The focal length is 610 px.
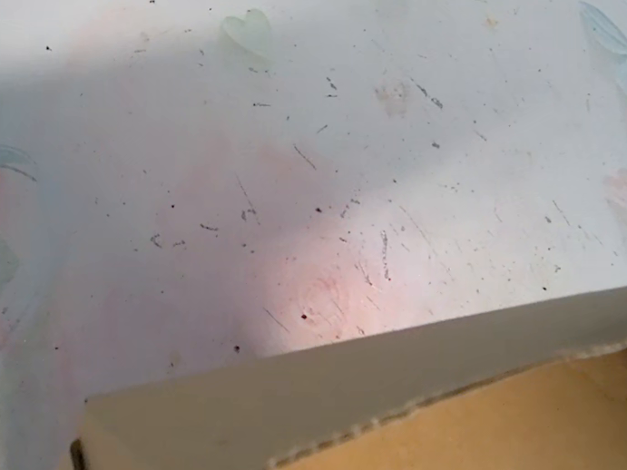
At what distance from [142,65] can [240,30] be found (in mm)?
73

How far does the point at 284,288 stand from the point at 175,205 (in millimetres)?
70

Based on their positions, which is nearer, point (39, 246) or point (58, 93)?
point (39, 246)

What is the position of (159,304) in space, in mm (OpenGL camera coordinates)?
(-76, -32, -283)

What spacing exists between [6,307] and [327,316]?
16.6 cm

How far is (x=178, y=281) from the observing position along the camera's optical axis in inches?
11.54

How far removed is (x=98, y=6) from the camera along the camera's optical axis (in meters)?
0.326

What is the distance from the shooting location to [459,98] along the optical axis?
459 millimetres

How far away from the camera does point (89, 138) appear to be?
11.56 inches

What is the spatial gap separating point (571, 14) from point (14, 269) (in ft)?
1.613

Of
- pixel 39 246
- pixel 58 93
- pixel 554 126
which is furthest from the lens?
pixel 554 126

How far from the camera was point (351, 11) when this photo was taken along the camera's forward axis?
436mm

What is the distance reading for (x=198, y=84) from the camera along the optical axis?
0.343m

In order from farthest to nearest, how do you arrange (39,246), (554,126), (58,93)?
(554,126) > (58,93) > (39,246)

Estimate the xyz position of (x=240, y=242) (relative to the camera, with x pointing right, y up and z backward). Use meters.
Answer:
(-0.041, -0.005, -0.321)

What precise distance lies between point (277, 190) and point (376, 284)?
0.074m

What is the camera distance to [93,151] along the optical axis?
0.292 metres

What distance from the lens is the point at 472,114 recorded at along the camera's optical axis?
18.09 inches

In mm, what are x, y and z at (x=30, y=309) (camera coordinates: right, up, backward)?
(-126, -31, -248)

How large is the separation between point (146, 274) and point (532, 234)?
26.8cm

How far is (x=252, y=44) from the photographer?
0.377m
